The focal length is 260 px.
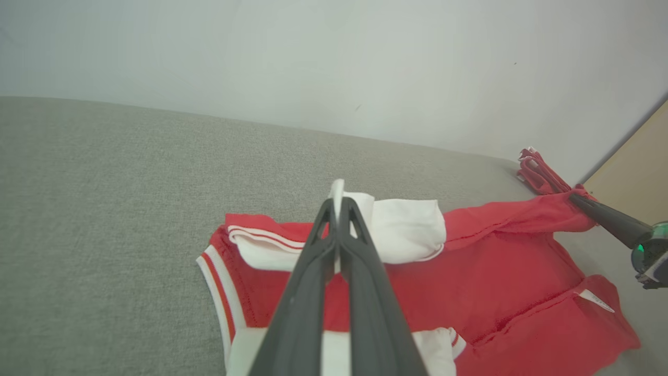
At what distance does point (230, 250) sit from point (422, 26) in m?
0.546

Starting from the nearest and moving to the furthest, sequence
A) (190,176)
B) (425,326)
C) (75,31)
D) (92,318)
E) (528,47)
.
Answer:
1. (92,318)
2. (425,326)
3. (190,176)
4. (75,31)
5. (528,47)

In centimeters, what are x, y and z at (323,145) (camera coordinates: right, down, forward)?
(-1.4, -5.2, 36.9)

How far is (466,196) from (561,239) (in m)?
0.156

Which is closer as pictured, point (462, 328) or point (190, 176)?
point (462, 328)

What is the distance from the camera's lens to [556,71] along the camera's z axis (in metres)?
0.685

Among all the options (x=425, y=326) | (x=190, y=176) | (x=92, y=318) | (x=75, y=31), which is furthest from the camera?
(x=75, y=31)

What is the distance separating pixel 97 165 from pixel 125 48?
11.36 inches

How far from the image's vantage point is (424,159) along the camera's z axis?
0.445 meters

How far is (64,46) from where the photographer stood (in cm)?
36.4

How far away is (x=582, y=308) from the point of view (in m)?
0.259

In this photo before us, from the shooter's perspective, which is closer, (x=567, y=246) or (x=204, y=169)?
(x=204, y=169)

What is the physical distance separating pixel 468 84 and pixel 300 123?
43.0 cm

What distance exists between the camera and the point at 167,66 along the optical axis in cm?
42.3

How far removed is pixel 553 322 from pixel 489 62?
1.941 ft

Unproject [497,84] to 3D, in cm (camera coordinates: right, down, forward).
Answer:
(42.9, -25.6, 65.6)

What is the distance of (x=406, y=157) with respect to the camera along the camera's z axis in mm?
423

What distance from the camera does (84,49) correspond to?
14.72 inches

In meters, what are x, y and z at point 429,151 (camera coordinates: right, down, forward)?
(0.184, -0.060, 0.492)

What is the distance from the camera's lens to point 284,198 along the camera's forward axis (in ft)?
0.816

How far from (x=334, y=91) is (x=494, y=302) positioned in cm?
45.7

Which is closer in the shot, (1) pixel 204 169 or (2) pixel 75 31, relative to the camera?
(1) pixel 204 169

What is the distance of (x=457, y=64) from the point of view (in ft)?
1.914
